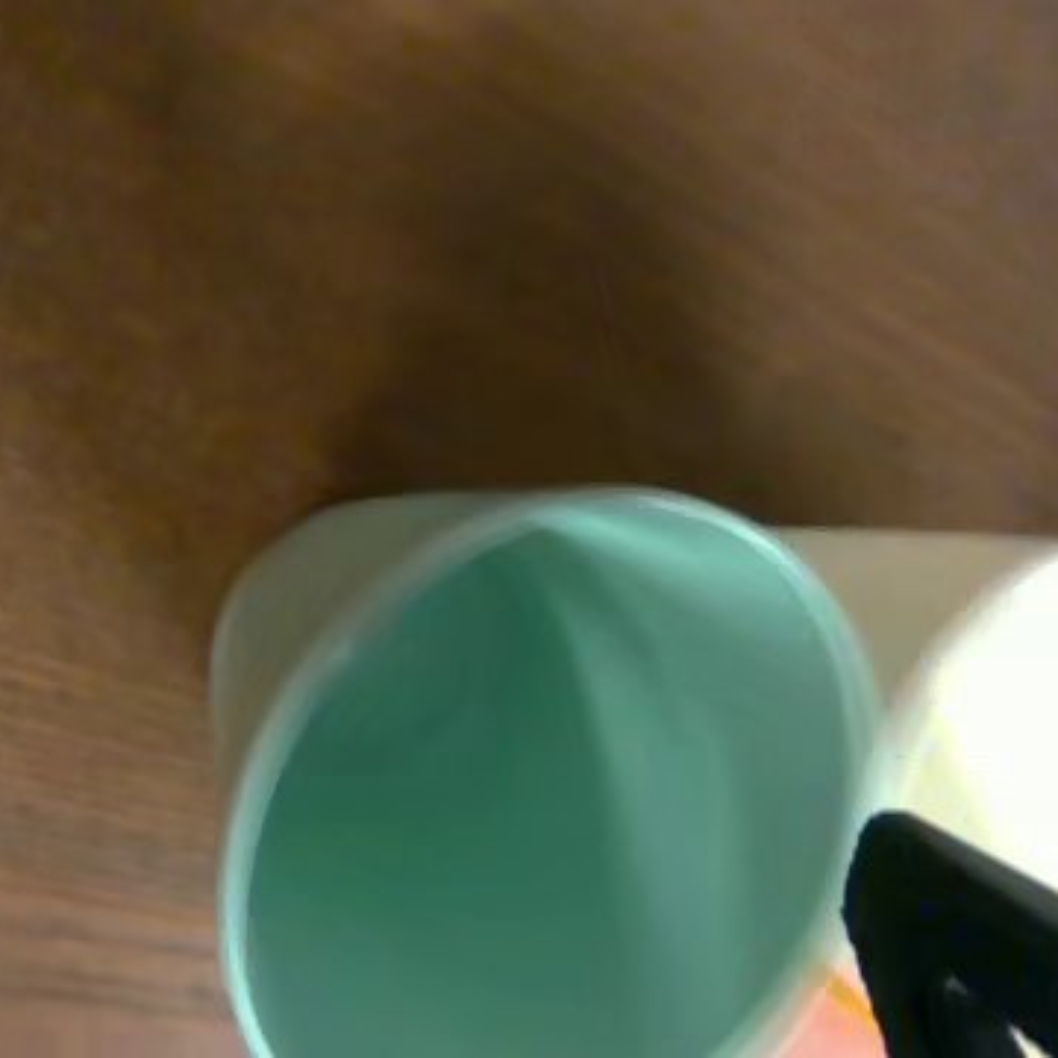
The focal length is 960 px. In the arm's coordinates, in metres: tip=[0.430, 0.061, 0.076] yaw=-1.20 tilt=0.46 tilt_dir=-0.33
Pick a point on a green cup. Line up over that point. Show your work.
Green cup: at (589, 886)
Where the gripper would land: (261, 666)
Error right in the picture ≈ 0.038 m
Error up in the picture ≈ -0.021 m
Picture right, in the arm's axes = (cos(yaw), sin(yaw)) = (cos(-1.20), sin(-1.20)) = (0.362, -0.932)
Picture up, in the arm's axes = (-sin(yaw), cos(yaw)) = (0.932, 0.362)
Move = error right * picture right + error up * picture up = 0.038 * (0.362, -0.932) + (-0.021) * (0.932, 0.362) = (-0.006, -0.043) m
New position = tip + move = (0.430, 0.061) + (-0.006, -0.043) = (0.424, 0.018) m
Distance to move = sqrt((-0.006)^2 + (-0.043)^2) = 0.043 m
Lined up before the move (within 0.02 m)? 0.043 >= 0.02, so no
